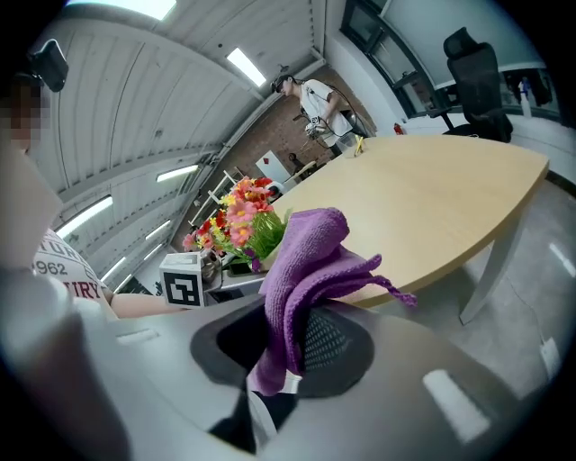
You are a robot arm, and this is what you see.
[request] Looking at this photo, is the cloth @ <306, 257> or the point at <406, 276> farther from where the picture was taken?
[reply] The point at <406, 276>, it's more distant.
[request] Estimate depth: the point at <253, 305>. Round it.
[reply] Close to 3 inches.
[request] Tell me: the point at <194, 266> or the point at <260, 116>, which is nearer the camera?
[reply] Should be the point at <194, 266>.
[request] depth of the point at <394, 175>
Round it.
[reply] Around 11 inches.
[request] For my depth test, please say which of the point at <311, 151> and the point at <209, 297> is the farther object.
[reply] Probably the point at <311, 151>.
